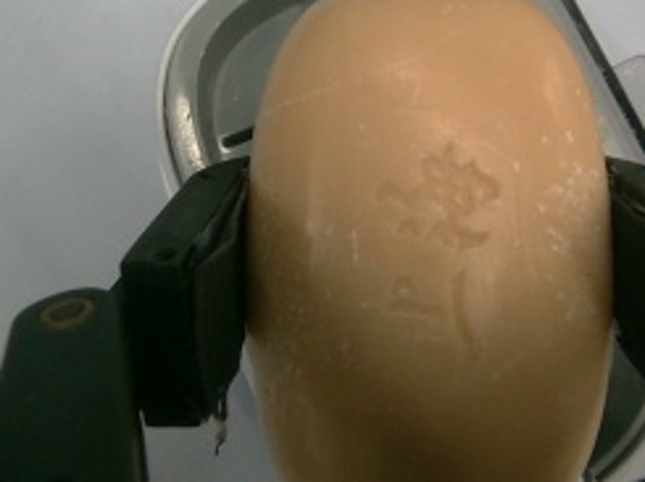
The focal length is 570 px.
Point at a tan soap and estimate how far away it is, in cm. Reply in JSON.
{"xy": [433, 291], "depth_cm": 7.3}
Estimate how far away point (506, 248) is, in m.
0.07
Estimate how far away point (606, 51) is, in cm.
17.6
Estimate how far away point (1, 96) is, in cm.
15.3
